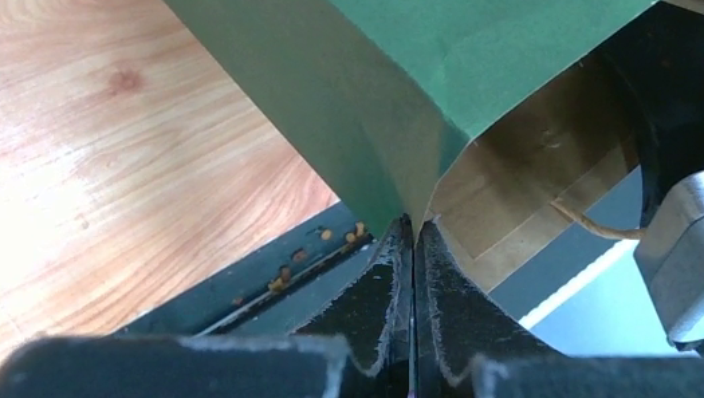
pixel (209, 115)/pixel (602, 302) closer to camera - Pixel (209, 115).
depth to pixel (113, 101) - 31.2 cm.
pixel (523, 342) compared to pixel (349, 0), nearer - Pixel (523, 342).
